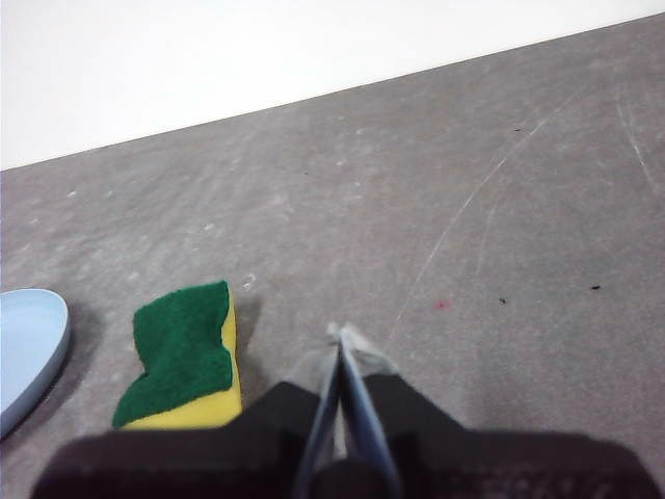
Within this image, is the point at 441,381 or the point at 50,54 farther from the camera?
the point at 50,54

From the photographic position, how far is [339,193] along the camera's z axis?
459 millimetres

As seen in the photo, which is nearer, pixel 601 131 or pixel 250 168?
pixel 601 131

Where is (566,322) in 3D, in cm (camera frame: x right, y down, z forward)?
(12.6, 4.2, 26.2)

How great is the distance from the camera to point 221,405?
25.0 cm

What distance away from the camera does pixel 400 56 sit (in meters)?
0.708

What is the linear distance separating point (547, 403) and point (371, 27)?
612 mm

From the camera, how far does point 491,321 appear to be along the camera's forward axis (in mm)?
277

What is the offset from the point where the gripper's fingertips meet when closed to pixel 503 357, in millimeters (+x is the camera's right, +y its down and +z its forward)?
(88, 33, 122)

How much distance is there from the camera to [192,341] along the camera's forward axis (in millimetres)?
283

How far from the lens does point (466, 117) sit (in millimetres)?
530

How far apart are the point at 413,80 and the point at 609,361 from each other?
54.7cm

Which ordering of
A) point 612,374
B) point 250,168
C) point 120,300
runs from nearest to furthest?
point 612,374 < point 120,300 < point 250,168

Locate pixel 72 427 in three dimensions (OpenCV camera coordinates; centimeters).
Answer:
(-16.9, 11.3, 29.7)

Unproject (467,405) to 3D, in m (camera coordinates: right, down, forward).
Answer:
(0.064, 0.080, 0.237)

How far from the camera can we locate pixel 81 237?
535 millimetres

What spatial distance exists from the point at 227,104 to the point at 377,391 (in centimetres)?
76.1

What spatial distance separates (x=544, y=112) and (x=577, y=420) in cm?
36.1

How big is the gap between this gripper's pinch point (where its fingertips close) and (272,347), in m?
0.184

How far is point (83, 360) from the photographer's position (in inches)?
13.76

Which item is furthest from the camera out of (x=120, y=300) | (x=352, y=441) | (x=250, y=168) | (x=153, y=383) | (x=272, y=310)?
(x=250, y=168)

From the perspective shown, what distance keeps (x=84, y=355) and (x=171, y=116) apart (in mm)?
547

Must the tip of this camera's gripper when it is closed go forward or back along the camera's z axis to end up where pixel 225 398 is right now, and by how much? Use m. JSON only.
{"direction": "forward", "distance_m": 0.120}

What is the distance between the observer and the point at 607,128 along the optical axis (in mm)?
425

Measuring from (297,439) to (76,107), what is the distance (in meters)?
0.901

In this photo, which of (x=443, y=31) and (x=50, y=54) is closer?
(x=443, y=31)

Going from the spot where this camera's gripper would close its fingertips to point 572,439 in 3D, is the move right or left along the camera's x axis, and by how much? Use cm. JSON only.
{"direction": "right", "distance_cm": 2.9}
